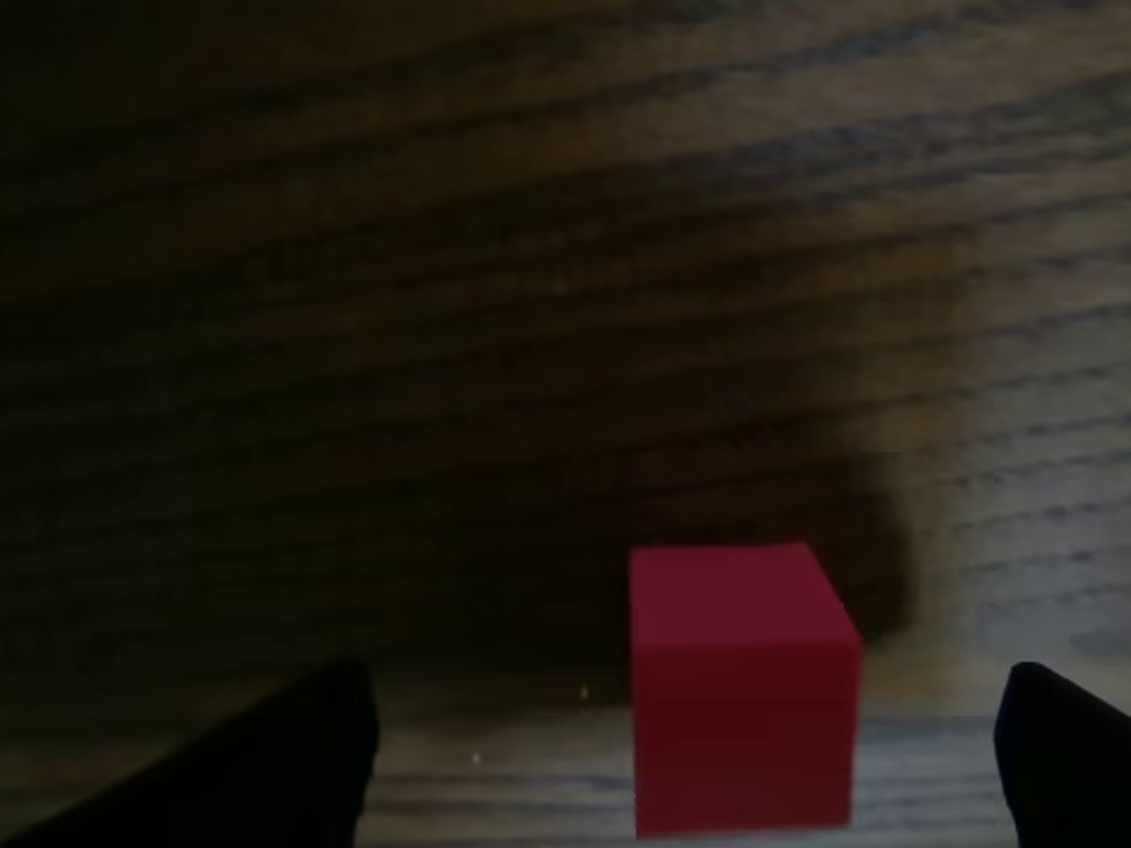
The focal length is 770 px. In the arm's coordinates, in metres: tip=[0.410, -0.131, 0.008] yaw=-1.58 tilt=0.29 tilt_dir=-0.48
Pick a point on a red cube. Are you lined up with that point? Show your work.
Red cube: pixel (743, 691)
Where the gripper would land: (677, 708)
Offset right in the picture ~ 0.007 m
Offset up in the picture ~ 0.009 m
Picture right, in the arm's axes = (cos(yaw), sin(yaw)) = (cos(-1.58), sin(-1.58)) = (-0.009, -1.000)
Picture up, in the arm's axes = (-sin(yaw), cos(yaw)) = (1.000, -0.009)
Move = offset right * picture right + offset up * picture up = 0.007 * (-0.009, -1.000) + 0.009 * (1.000, -0.009) = (0.009, -0.007) m
Target = tip + move = (0.410, -0.131) + (0.009, -0.007) = (0.419, -0.138) m
Length of the move = sqrt(0.009**2 + (-0.007)**2) = 0.011 m
Lined up (within 0.02 m)? 0.011 < 0.02, so yes
